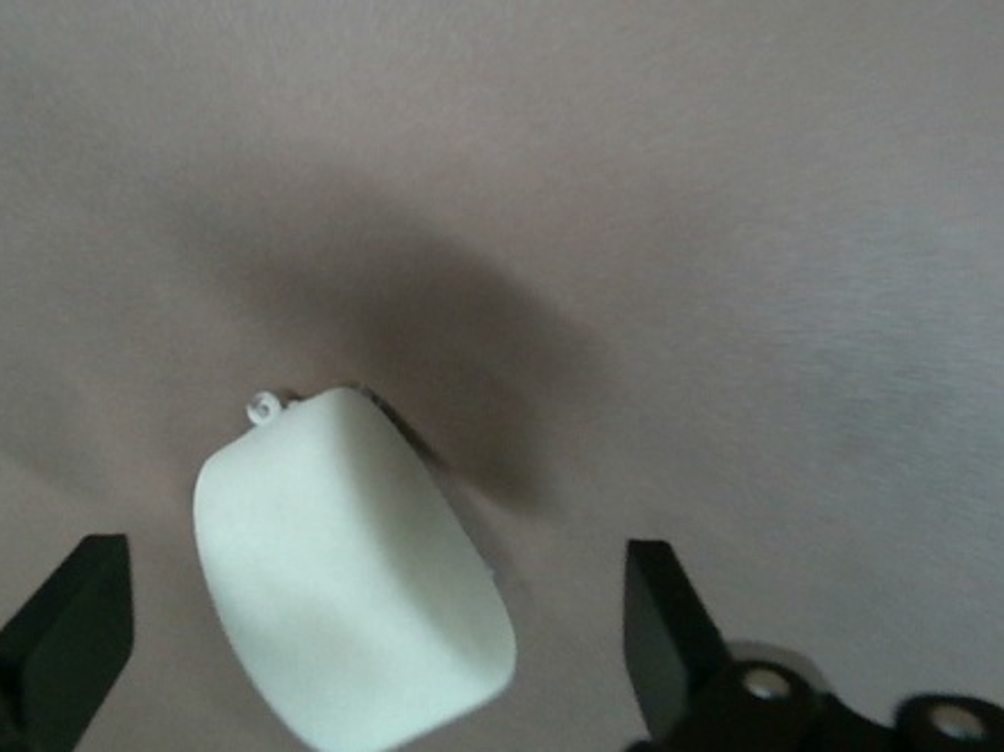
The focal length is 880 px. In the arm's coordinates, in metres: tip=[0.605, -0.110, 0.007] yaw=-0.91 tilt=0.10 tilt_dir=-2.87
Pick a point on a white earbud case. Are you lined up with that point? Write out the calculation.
White earbud case: pixel (350, 603)
Going straight down, the gripper lands at: (376, 594)
Offset right in the picture ~ -0.003 m
Offset up in the picture ~ 0.010 m
Picture right, in the arm's axes = (cos(yaw), sin(yaw)) = (cos(-0.91), sin(-0.91)) = (0.614, -0.790)
Picture up, in the arm's axes = (-sin(yaw), cos(yaw)) = (0.790, 0.614)
Move = offset right * picture right + offset up * picture up = -0.003 * (0.614, -0.790) + 0.010 * (0.790, 0.614) = (0.006, 0.009) m
Goal = tip + move = (0.605, -0.110) + (0.006, 0.009) = (0.611, -0.101) m
Distance to move = sqrt(0.006**2 + 0.009**2) = 0.011 m
Lined up (within 0.02 m)? 0.011 < 0.02, so yes
